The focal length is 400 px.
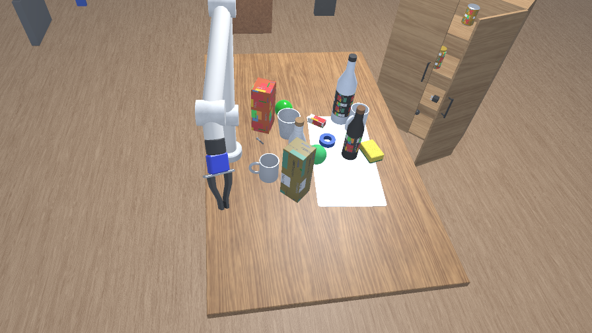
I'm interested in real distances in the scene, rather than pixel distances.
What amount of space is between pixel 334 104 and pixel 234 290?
2.697 feet

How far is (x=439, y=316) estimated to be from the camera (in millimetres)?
2041

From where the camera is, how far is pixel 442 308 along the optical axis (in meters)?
2.071

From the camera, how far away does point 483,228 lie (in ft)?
7.984

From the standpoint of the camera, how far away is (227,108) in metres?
1.294

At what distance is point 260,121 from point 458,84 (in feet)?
4.272

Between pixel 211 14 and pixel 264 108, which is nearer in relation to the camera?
pixel 211 14

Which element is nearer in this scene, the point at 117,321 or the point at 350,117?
the point at 350,117

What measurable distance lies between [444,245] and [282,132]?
70.0 centimetres

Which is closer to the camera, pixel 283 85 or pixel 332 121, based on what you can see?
pixel 332 121

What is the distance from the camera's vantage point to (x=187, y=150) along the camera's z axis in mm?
2672

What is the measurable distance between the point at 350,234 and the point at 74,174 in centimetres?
195.7

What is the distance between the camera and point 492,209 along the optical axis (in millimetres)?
2540

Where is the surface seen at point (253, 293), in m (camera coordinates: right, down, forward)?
(-0.121, 0.359, 1.129)

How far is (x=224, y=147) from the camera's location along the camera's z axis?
1097 millimetres

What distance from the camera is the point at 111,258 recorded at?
2.110 metres

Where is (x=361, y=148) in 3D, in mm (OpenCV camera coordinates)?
(251, -70, 1532)
